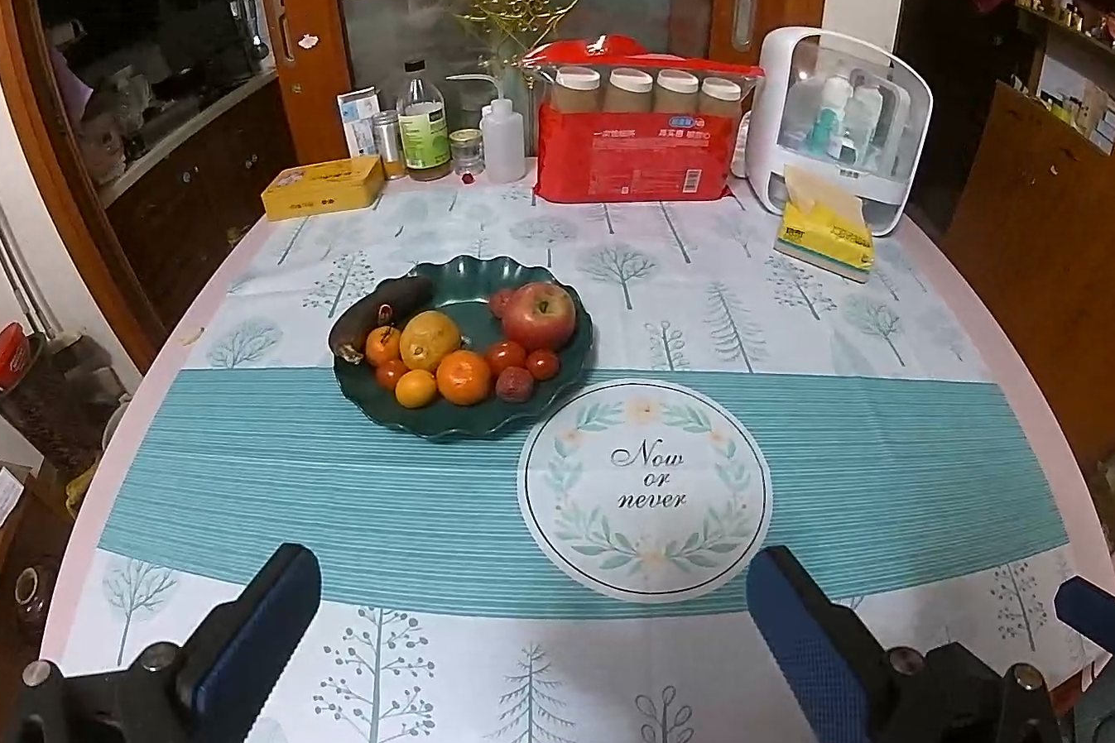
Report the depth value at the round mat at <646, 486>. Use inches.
15.2 inches.
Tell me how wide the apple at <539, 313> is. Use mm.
68 millimetres.
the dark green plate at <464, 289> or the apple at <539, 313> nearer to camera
The apple.
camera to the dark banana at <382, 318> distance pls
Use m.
0.474 metres.
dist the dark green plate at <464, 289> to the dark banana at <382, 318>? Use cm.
10.2 centimetres.
